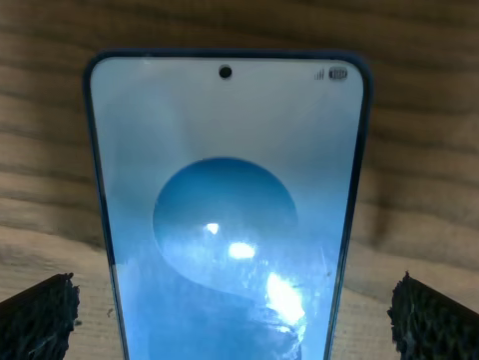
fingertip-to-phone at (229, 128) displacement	0.1 cm to the left, 4.5 cm up and 1.6 cm forward.
